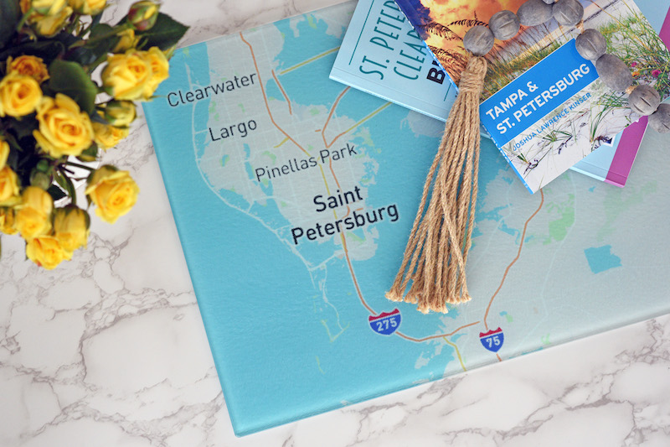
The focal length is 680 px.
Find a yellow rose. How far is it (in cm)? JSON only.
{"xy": [62, 127], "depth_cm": 44.9}
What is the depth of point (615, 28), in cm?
64.8
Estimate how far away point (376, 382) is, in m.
0.67
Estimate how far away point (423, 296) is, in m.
0.66
